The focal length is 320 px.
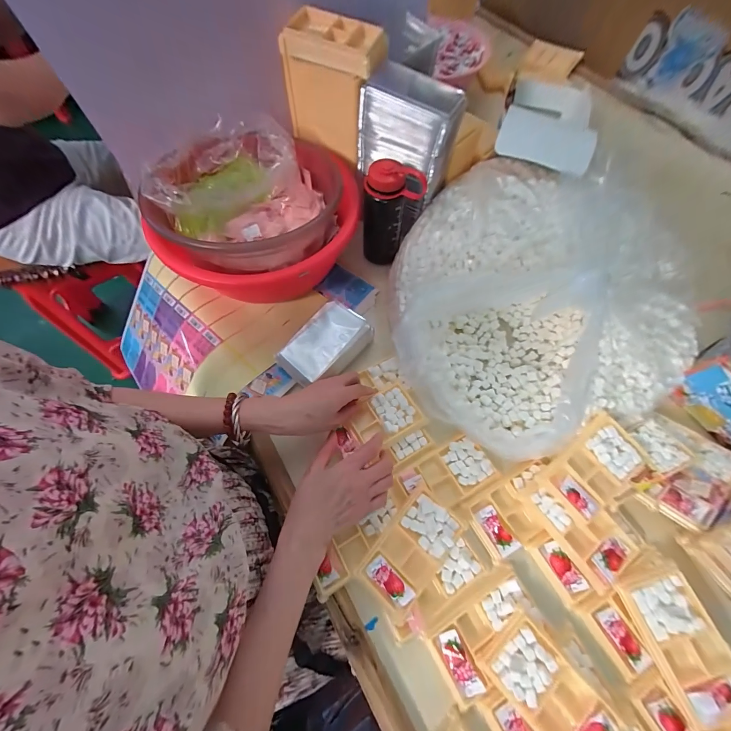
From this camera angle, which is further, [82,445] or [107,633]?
[82,445]

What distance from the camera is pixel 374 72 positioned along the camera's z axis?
44.5 cm

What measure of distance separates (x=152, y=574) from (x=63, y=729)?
0.271 ft

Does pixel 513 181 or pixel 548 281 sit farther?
pixel 513 181

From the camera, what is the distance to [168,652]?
0.188 m

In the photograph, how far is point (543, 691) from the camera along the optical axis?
328mm

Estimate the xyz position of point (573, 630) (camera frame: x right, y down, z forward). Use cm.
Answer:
(24.0, 30.6, 36.6)

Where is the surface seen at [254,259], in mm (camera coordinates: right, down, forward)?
(-159, -151, 451)

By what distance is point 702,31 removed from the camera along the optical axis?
2.200 feet

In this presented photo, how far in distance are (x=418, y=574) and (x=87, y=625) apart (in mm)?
316

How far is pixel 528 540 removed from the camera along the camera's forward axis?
0.407 metres

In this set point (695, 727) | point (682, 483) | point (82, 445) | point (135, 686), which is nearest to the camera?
point (135, 686)

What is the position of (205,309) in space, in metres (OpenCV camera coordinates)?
(-0.267, -0.094, 0.527)

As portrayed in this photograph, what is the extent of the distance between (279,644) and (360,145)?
65.0 cm

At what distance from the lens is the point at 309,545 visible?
32.7 cm

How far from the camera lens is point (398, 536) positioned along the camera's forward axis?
38.4cm

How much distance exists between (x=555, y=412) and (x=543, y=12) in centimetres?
132.1

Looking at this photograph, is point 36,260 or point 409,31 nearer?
point 409,31

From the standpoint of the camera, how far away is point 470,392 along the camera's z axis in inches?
18.78

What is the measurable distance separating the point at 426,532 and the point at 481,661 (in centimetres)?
13.9

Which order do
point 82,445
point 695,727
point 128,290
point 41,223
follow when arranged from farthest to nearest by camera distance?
point 128,290
point 41,223
point 695,727
point 82,445

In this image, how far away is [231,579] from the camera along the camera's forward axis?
256mm

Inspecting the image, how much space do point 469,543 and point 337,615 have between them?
0.182 meters
